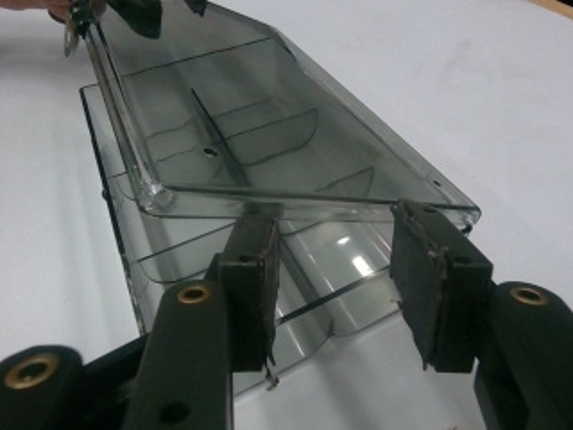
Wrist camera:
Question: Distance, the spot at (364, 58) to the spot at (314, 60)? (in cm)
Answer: 4.2 cm

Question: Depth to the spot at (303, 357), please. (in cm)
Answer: 15.9 cm

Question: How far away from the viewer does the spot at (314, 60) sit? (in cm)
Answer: 32.4 cm

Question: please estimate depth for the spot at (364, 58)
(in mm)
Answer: 323 mm

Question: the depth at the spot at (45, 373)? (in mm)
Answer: 57 mm

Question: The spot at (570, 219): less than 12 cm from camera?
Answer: no

